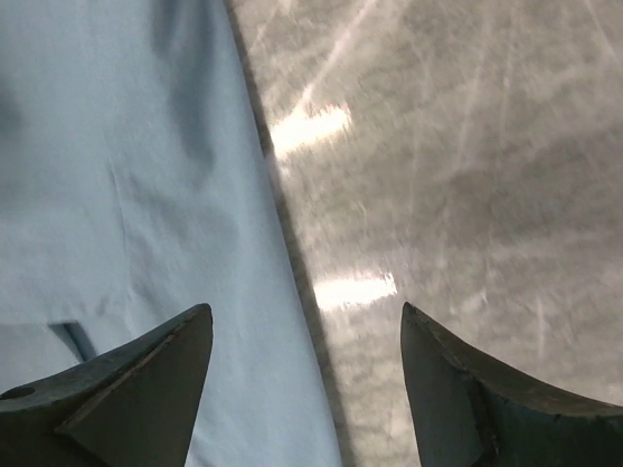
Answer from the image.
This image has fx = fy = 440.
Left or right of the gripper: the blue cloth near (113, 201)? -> Left
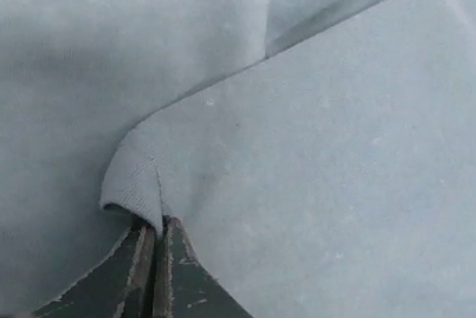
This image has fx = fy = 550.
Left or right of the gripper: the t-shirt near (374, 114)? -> Right
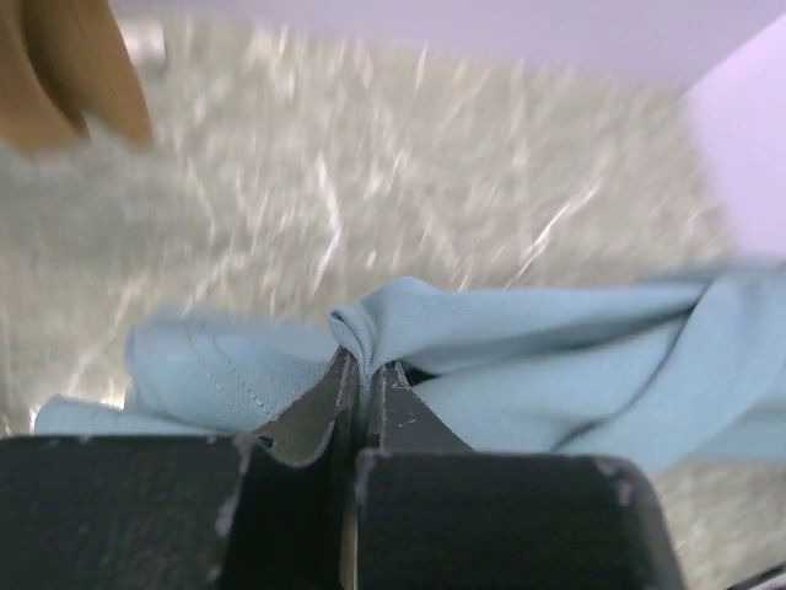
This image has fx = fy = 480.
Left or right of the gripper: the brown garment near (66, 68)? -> Left
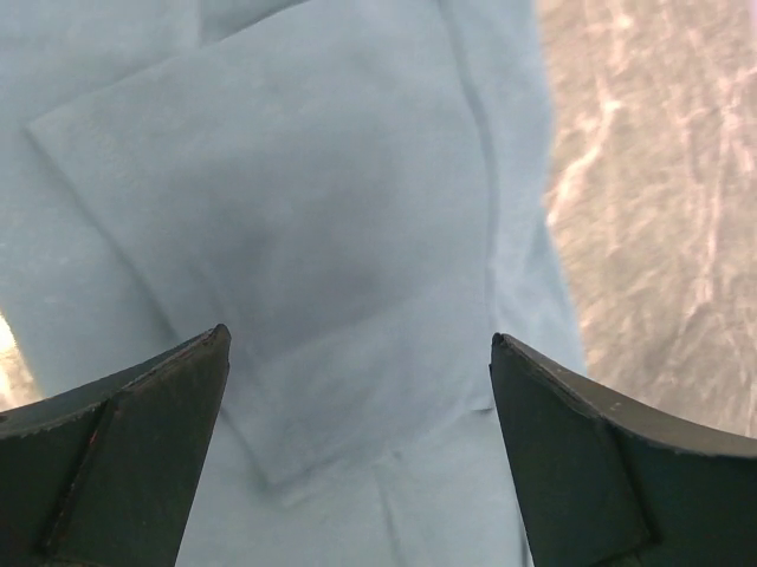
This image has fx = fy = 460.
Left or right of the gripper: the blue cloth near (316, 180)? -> Left
